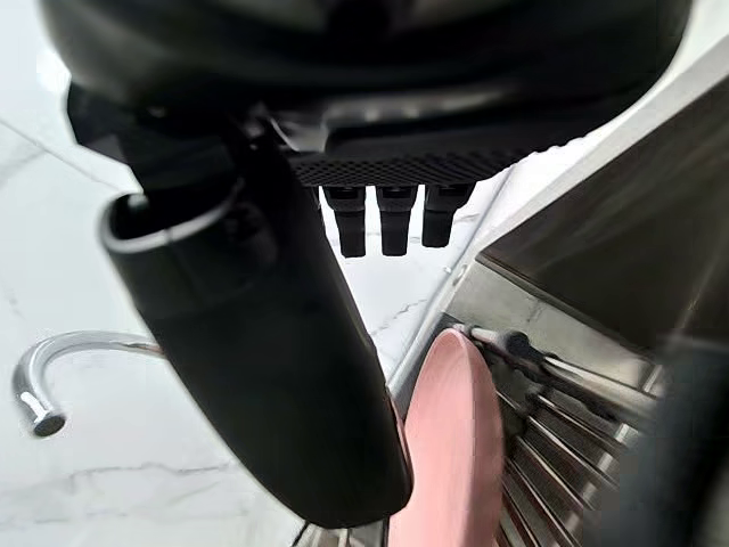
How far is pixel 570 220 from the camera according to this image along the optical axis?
0.720ft

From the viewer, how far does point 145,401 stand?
497mm

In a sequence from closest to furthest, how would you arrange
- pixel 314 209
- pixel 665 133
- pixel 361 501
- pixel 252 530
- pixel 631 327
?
pixel 314 209, pixel 361 501, pixel 665 133, pixel 631 327, pixel 252 530

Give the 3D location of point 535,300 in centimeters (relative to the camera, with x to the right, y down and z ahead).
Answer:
(15.6, 2.0, 32.2)

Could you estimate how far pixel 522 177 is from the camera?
1.532ft

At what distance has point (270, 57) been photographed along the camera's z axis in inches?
1.67

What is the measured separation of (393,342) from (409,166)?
1.414 feet

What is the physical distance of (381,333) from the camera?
490 millimetres

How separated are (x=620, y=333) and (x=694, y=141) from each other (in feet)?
0.660

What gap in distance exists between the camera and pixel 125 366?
0.500 meters

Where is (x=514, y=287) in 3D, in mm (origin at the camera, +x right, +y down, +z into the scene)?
(137, 9, 327)

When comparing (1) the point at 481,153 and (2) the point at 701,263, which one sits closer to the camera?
(1) the point at 481,153

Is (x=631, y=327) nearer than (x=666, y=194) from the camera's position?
No

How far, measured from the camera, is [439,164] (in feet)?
0.234

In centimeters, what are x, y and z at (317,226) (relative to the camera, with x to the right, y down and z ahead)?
(-0.9, -0.9, 6.1)

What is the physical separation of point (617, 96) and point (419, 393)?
0.935ft

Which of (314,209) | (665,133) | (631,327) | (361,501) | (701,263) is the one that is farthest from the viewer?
(631,327)

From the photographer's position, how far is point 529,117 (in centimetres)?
5.5

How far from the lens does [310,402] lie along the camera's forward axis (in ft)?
0.216

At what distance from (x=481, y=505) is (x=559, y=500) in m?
0.052

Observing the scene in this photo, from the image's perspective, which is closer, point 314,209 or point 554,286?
point 314,209

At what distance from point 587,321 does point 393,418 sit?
0.977ft
